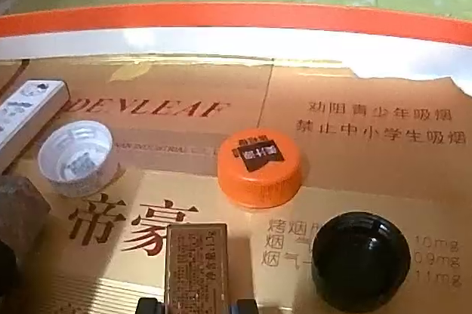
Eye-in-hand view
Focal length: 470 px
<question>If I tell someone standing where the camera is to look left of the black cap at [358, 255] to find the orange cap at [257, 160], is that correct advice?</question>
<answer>yes</answer>
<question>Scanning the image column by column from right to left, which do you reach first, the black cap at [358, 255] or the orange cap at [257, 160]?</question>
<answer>the black cap</answer>
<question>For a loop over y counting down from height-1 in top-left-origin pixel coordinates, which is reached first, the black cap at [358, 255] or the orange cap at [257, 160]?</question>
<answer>the black cap</answer>
